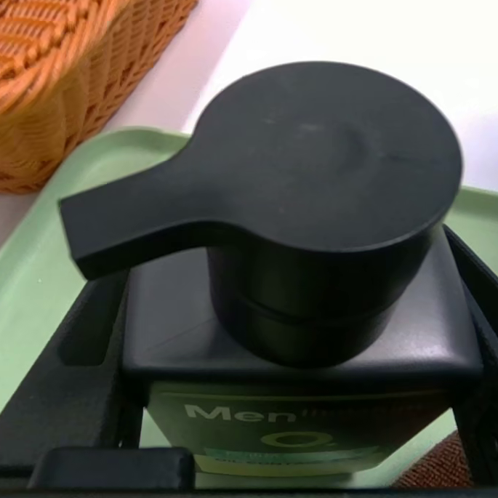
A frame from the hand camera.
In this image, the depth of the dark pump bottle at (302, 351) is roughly 8 centimetres.
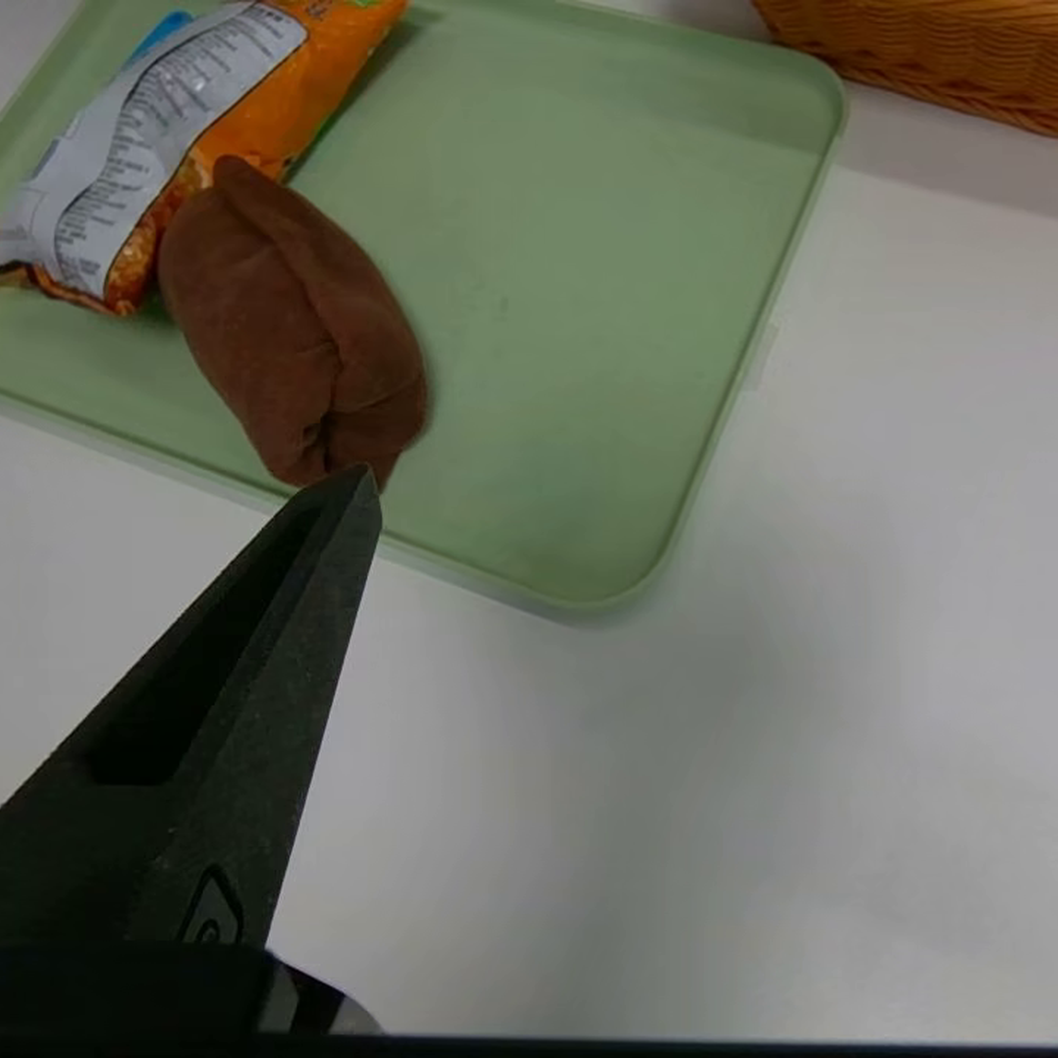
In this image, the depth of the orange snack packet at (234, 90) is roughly 38 centimetres.
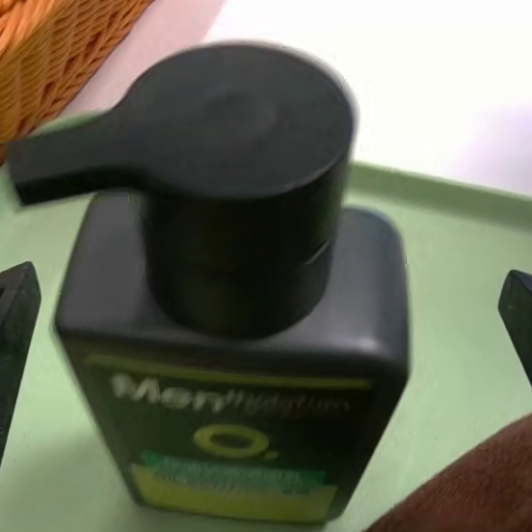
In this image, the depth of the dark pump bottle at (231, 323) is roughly 10 centimetres.
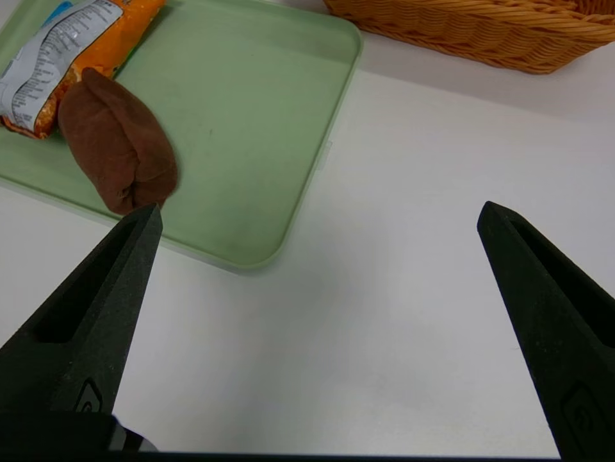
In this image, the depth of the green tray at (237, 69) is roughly 41 centimetres.
